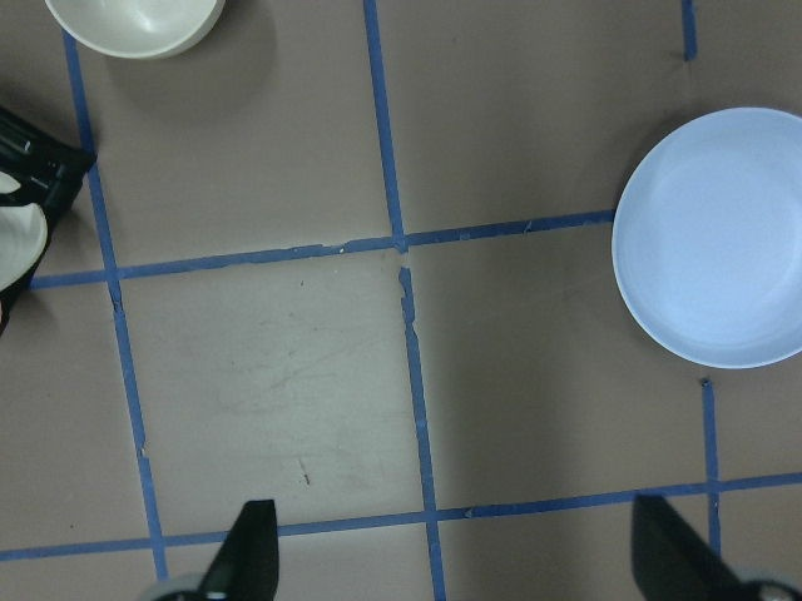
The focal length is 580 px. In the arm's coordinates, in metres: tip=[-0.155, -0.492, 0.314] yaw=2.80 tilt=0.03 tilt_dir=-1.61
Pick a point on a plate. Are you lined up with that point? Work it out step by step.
Plate: at (708, 215)
Spot straight below the gripper: (426, 339)
Error right in the picture ≈ 0.226 m
Error up in the picture ≈ 0.096 m
Picture right, in the arm's axes = (cos(yaw), sin(yaw)) = (cos(2.80), sin(2.80)) = (-0.942, 0.335)
Picture up, in the arm's axes = (-sin(yaw), cos(yaw)) = (-0.335, -0.942)
Move = error right × picture right + error up × picture up = 0.226 × (-0.942, 0.335) + 0.096 × (-0.335, -0.942) = (-0.245, -0.015) m
New position = tip + move = (-0.155, -0.492) + (-0.245, -0.015) = (-0.400, -0.507) m
Distance to move = √((-0.245)² + (-0.015)²) = 0.245 m
Lined up (within 0.02 m)? 0.245 ≥ 0.02, so no
